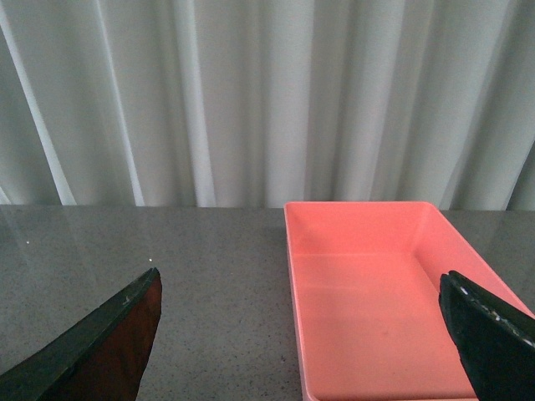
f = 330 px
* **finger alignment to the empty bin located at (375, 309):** Right by 145 millimeters / down by 296 millimeters.
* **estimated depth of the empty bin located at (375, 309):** 473 millimeters.
